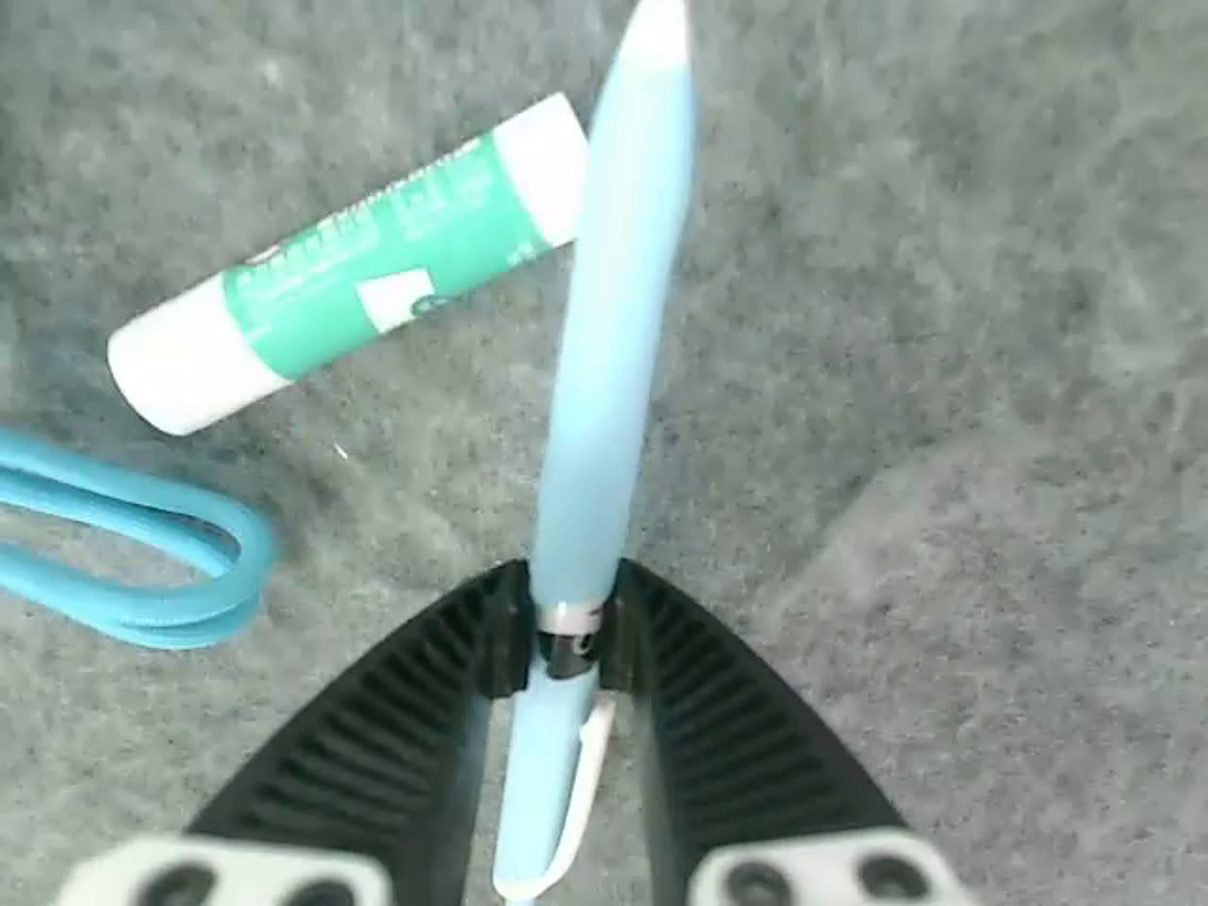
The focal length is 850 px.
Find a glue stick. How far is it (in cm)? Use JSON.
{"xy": [361, 265], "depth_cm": 13.3}
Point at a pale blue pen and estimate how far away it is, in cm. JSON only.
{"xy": [614, 321], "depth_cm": 10.5}
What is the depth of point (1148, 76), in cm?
13.9
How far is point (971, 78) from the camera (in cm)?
13.9
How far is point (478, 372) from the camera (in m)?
0.154
